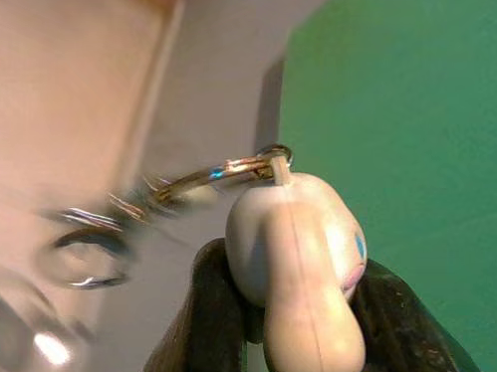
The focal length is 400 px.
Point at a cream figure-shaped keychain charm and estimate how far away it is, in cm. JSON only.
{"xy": [301, 276], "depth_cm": 6.5}
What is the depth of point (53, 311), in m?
0.75
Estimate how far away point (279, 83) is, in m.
0.49
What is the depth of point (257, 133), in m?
0.48
